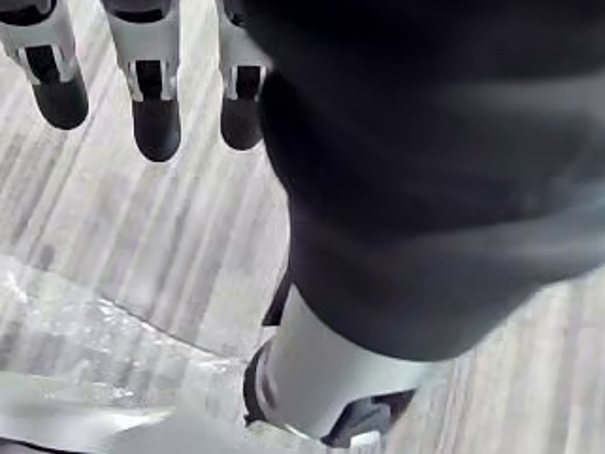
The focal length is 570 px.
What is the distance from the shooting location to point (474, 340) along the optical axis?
0.095m

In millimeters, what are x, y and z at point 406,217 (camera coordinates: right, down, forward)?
(12, -1, 72)

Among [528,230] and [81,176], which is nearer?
[528,230]

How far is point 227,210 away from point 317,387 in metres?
0.550

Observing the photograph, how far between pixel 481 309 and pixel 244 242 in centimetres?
59.2

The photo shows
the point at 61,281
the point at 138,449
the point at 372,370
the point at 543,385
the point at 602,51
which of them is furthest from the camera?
the point at 543,385

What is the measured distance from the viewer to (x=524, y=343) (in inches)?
34.76

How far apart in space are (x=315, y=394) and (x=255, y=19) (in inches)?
3.77

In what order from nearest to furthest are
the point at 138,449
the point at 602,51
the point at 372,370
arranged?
the point at 602,51 → the point at 372,370 → the point at 138,449

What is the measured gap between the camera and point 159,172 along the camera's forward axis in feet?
2.057

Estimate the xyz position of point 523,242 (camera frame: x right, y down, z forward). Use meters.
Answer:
(0.026, 0.002, 0.073)

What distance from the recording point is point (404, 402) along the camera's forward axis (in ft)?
0.528

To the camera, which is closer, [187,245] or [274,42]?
[274,42]

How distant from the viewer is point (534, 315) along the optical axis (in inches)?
35.29

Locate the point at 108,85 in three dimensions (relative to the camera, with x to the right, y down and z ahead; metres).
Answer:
(-0.221, -0.159, 0.615)

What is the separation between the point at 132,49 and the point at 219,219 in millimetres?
522

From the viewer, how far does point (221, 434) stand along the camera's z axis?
228mm

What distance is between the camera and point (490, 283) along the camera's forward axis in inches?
3.11

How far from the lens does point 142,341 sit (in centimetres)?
58.4

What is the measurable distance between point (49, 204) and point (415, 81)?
572 millimetres

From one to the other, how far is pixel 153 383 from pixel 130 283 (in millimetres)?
109

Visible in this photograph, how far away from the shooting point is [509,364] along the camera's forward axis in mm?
864

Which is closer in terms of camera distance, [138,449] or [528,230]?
[528,230]
